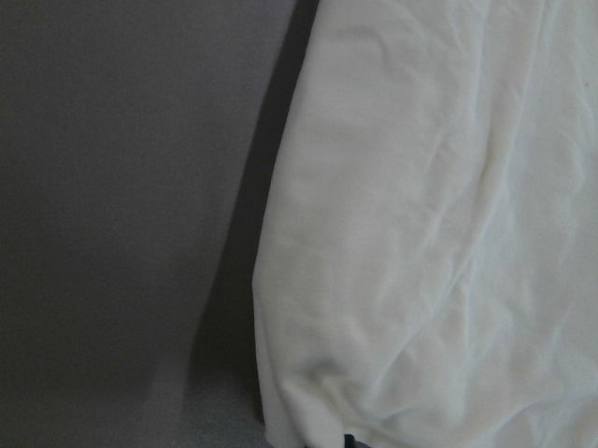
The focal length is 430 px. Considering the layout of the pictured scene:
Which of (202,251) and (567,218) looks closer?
(202,251)

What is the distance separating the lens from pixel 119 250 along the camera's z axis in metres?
0.134

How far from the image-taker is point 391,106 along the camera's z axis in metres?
0.155

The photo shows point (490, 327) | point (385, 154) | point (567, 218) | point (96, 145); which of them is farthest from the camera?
point (567, 218)

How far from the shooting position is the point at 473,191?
0.579 feet

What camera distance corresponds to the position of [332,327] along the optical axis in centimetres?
13.6

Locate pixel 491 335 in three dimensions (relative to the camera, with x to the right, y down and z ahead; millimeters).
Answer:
(87, 50, 198)

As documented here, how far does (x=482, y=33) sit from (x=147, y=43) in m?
0.132

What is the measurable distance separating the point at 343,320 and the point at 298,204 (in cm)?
4.0

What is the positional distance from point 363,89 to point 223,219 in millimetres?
66

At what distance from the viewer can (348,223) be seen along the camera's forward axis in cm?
14.5

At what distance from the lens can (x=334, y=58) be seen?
0.149 metres

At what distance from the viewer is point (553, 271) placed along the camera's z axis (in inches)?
8.94

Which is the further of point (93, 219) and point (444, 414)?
point (444, 414)

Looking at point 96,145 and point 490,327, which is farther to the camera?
point 490,327

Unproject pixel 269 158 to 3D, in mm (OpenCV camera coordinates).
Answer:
(-11, -25, 156)

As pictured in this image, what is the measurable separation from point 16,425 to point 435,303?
0.142m

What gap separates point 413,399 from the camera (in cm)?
15.7

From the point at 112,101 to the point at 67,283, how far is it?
5.6 centimetres

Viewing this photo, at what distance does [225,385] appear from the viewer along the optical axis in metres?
0.152

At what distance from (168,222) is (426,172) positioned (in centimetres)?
9.4

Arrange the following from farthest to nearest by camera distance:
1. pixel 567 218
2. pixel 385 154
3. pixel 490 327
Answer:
pixel 567 218, pixel 490 327, pixel 385 154

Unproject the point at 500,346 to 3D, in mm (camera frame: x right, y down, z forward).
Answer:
(93, 56, 202)
